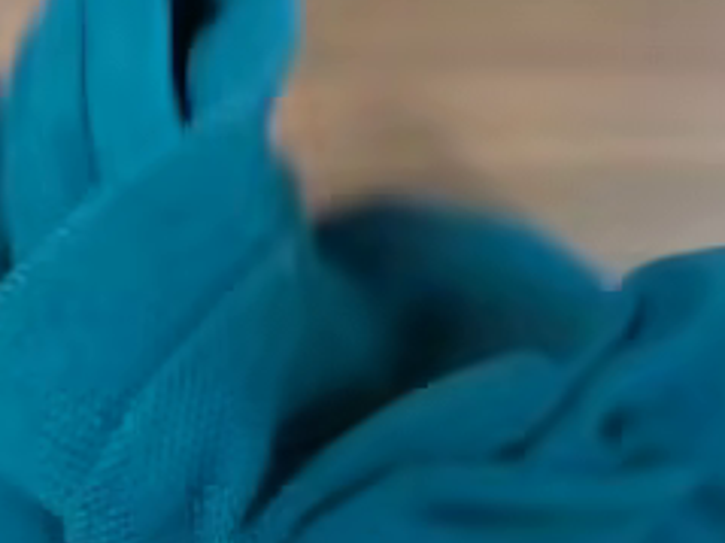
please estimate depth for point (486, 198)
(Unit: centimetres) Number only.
41.8
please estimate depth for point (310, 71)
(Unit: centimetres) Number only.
41.4
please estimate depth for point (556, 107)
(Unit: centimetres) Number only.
43.4
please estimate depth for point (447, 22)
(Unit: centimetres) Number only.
43.2
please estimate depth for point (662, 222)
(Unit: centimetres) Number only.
43.3
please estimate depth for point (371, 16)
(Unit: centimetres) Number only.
42.5
